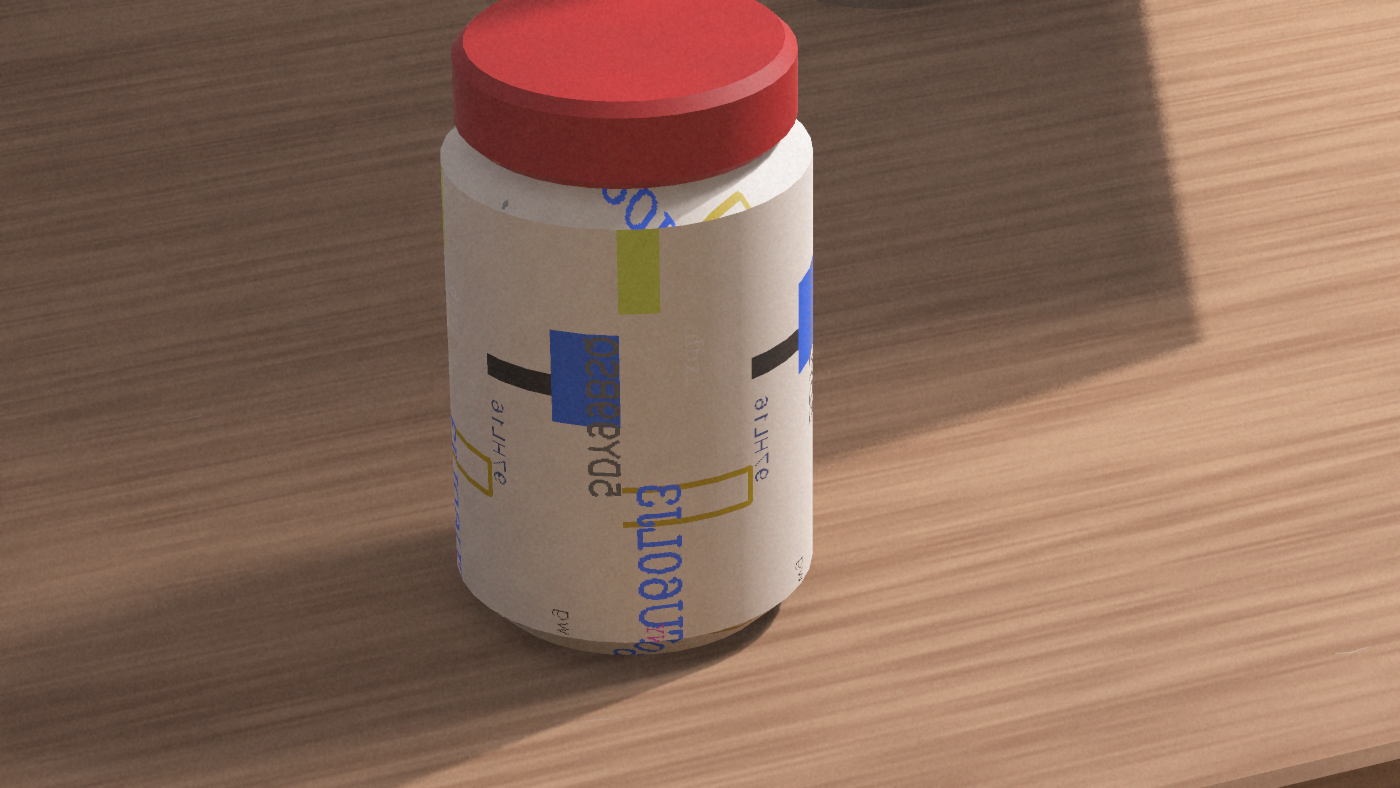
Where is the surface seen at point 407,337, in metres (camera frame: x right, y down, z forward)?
(-0.056, -0.011, 0.833)

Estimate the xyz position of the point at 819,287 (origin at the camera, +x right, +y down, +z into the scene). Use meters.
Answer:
(0.023, -0.021, 0.850)

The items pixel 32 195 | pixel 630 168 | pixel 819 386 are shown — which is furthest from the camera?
pixel 32 195

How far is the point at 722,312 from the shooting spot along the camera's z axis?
2.284 ft

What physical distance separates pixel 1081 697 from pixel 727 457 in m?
0.070

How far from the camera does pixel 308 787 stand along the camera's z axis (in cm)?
69.3

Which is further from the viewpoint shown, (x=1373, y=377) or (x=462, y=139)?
(x=1373, y=377)

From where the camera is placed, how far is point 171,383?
32.17 inches

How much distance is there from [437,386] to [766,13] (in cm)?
13.5

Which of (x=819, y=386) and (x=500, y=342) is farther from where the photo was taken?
(x=819, y=386)

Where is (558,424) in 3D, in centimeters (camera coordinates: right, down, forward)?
(-2.3, 0.5, 70.3)

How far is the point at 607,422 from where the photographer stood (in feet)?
2.300

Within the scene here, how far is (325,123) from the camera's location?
923 millimetres

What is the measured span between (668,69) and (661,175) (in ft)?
0.060

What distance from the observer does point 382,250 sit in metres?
0.867

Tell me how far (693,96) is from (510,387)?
59 millimetres

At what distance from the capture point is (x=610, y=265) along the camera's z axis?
68.8 centimetres

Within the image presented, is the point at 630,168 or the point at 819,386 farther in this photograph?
the point at 819,386

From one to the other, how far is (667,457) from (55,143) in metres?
0.255

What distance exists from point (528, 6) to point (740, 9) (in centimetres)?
3.5

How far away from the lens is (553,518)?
2.336ft

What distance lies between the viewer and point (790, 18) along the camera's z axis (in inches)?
38.23

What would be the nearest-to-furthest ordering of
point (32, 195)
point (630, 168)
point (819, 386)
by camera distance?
point (630, 168) → point (819, 386) → point (32, 195)
